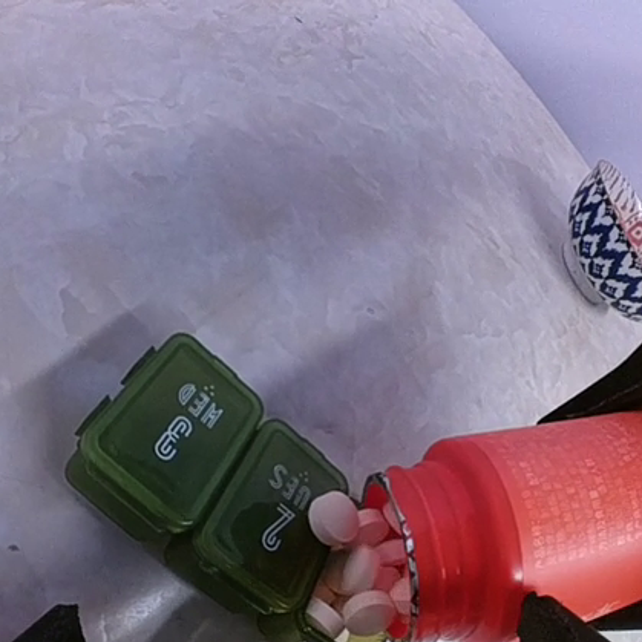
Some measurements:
1. If someone blew on the blue-patterned bowl located at (619, 259) from the side facing away from the middle of the photo, which way would it drift in the image, left or right?
left
2. If you kept only the pixel columns with index above width / 2, would the part of the blue-patterned bowl located at (619, 259) still be visible?
yes
